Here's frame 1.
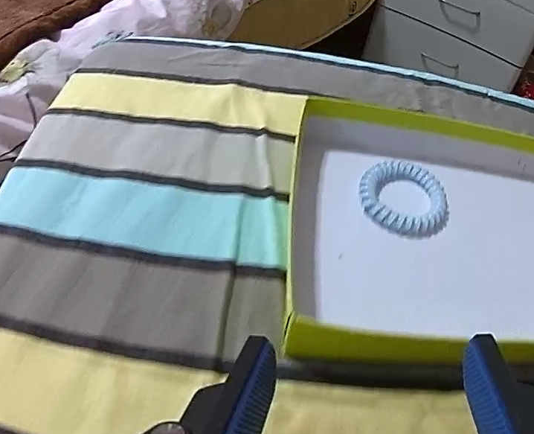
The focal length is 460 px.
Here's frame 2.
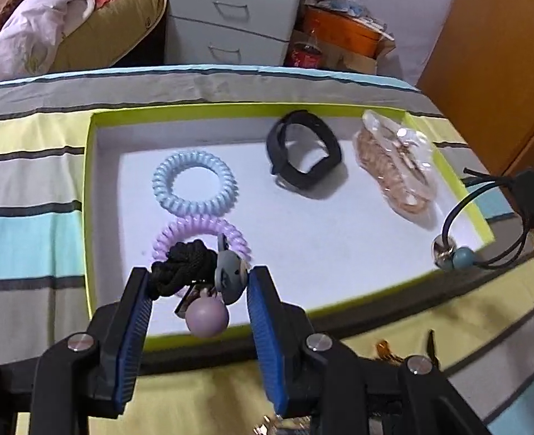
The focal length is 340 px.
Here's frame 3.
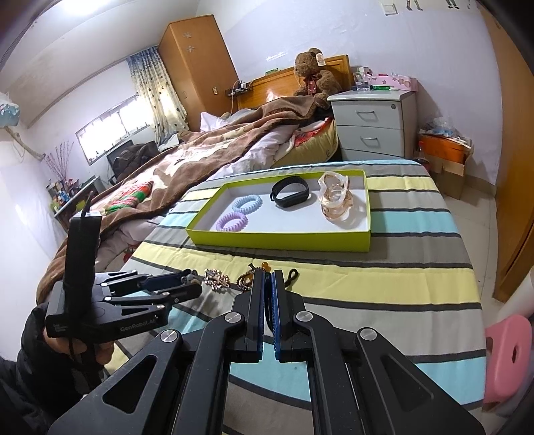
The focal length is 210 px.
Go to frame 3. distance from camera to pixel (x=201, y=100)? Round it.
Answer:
187cm
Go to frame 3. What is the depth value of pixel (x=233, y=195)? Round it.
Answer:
43cm
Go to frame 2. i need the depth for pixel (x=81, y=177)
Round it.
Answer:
20cm
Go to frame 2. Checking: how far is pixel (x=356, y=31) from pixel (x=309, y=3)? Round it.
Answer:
20cm
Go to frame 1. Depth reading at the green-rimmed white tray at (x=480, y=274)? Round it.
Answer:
23cm
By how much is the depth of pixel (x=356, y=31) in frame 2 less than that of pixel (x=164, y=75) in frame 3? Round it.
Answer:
91cm
